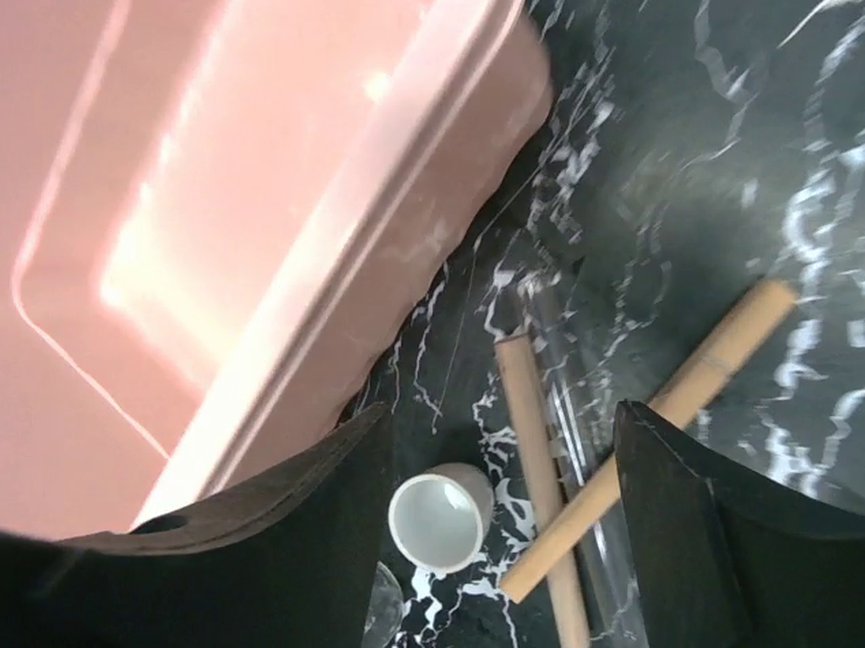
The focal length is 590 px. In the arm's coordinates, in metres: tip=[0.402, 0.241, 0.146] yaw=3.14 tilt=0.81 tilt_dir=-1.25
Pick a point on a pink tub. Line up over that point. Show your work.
Pink tub: at (220, 163)
Going straight down, the gripper lands at: (577, 342)
Gap right in the picture: about -0.182 m
Gap up in the picture: about 0.087 m
Picture right, in the arm's axes = (cos(yaw), sin(yaw)) = (cos(3.14), sin(3.14)) = (-1.000, 0.002)
Picture up, in the arm's axes = (-sin(yaw), cos(yaw)) = (-0.002, -1.000)
Move = gap right * picture right + gap up * picture up = -0.182 * (-1.000, 0.002) + 0.087 * (-0.002, -1.000) = (0.182, -0.087) m
Target = tip + move = (0.402, 0.241) + (0.182, -0.087) = (0.584, 0.154) m
Length of the move = sqrt(0.182^2 + (-0.087)^2) = 0.202 m
Already lined up (within 0.02 m)? 0.202 >= 0.02, so no
